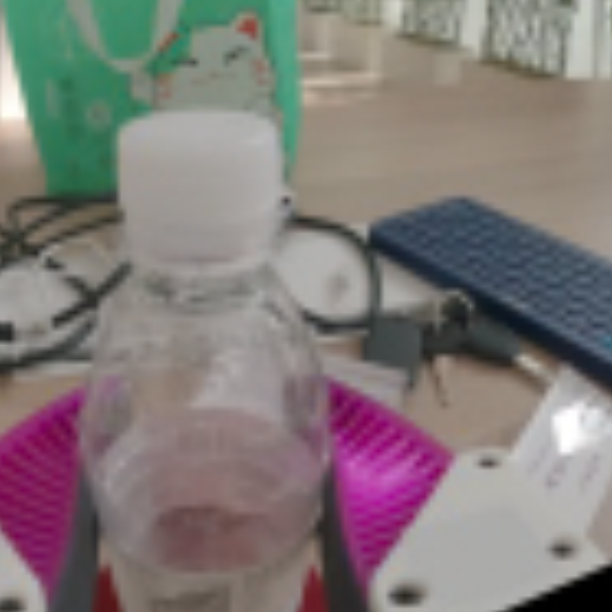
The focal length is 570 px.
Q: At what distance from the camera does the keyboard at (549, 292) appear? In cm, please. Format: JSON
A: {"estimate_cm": 35.3}
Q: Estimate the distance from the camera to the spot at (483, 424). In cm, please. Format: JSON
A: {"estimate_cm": 27.8}
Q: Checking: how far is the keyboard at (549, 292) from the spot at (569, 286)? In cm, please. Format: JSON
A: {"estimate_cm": 2.0}
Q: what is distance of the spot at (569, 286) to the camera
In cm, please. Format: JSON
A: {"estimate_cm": 36.0}
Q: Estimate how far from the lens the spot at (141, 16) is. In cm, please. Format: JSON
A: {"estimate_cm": 39.8}
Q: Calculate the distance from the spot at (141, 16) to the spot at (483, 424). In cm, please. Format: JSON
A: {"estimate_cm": 38.1}
